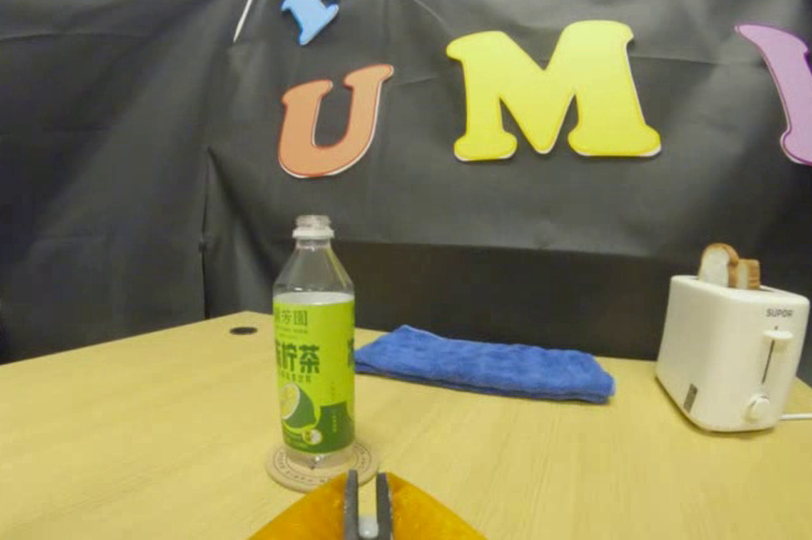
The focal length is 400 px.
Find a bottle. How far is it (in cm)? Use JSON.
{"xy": [313, 291], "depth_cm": 25.4}
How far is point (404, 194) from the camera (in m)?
0.72
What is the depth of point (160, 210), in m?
0.92
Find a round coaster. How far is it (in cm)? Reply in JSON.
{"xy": [302, 478], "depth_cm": 27.5}
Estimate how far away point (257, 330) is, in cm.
75.6
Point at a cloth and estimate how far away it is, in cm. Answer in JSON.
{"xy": [512, 370], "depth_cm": 48.0}
